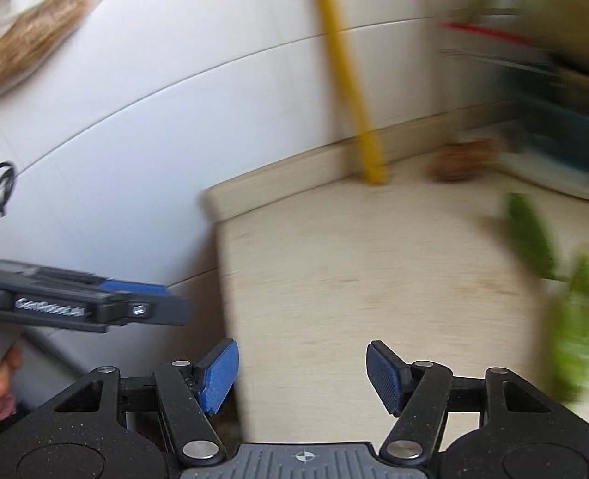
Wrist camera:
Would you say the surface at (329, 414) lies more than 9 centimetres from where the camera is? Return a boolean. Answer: true
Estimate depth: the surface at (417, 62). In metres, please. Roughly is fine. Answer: ~0.35 metres
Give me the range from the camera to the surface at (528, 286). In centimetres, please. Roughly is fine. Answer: ~23 centimetres
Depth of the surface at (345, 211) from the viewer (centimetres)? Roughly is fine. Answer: ~35 centimetres
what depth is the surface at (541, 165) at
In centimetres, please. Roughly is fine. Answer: ~31 centimetres
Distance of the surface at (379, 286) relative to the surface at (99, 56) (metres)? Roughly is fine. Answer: ~0.35 metres
